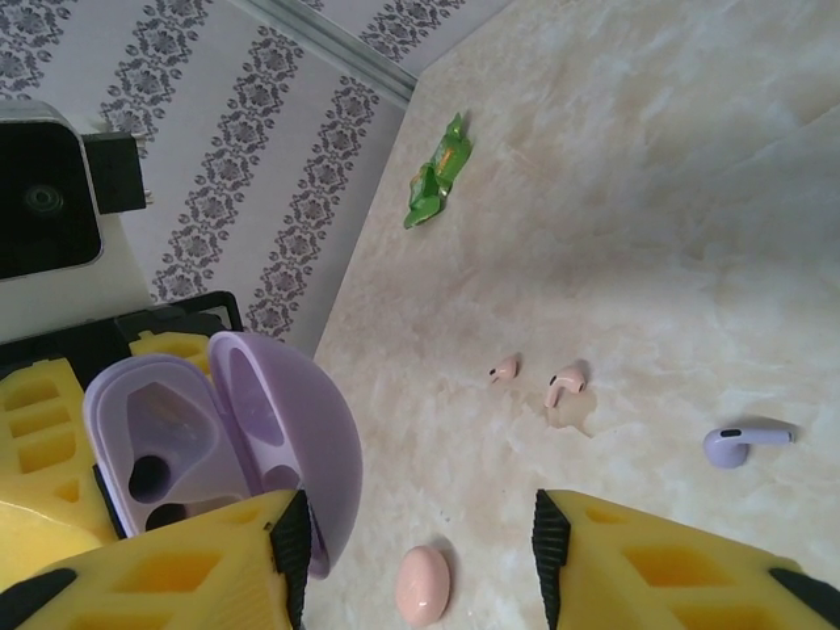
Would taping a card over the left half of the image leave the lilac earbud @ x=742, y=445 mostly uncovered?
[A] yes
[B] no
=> [A] yes
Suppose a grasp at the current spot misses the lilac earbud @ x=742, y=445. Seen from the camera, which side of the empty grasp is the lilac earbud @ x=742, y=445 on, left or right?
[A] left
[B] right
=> [B] right
